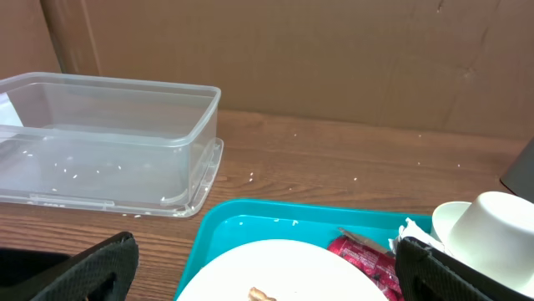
**gripper pushed 3 inches where it points... still short of the white plate at (289,267)? (yes/no)**
yes

**Is the gripper to the left of the teal tray at (242,221) in the image? (yes/no)**
no

**Should the TCP slide left or right to align with the red wrapper at (368,259)?**
right

**Depth estimate for the red wrapper at (368,259), please.**
10.9 inches

**Report the distance the teal tray at (242,221) lies ahead of the fingertips along the gripper's heading.**
7.3 inches

**Up-down offset from the TCP line to the red wrapper at (368,259), per the wrist camera?**
down: 5.8 inches

